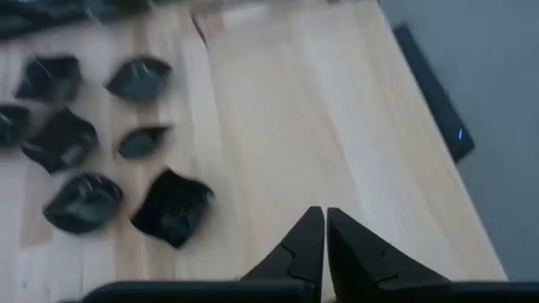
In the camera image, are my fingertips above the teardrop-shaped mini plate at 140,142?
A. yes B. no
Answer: B.
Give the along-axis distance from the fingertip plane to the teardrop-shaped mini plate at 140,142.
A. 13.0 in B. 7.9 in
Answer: A.
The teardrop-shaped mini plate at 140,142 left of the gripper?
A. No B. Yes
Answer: B.
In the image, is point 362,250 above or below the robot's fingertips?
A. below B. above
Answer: A.
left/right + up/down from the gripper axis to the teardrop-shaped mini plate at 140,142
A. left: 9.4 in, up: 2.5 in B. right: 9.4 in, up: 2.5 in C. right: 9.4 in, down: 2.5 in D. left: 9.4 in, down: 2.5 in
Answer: D.
